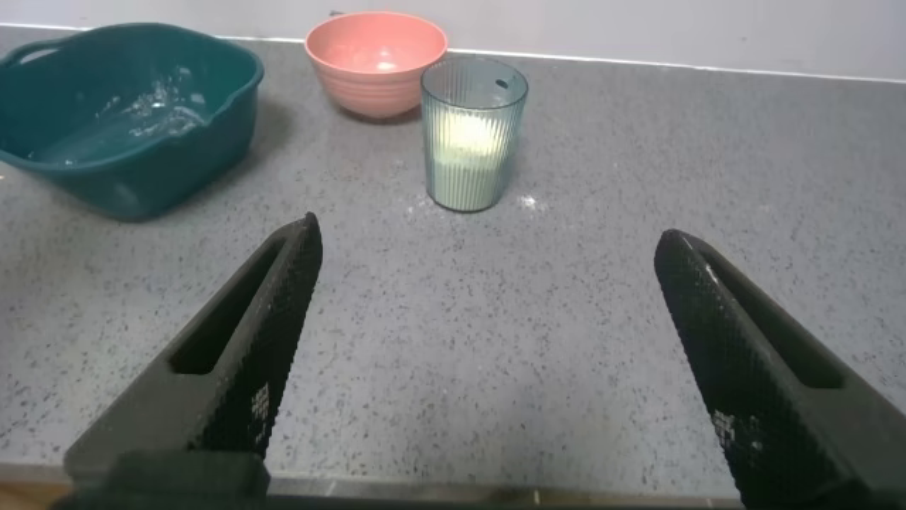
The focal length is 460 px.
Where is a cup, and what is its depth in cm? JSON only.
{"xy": [474, 135], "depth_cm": 34.8}
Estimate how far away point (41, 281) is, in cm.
34.4
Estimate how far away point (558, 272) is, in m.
0.373
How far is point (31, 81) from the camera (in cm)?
40.0
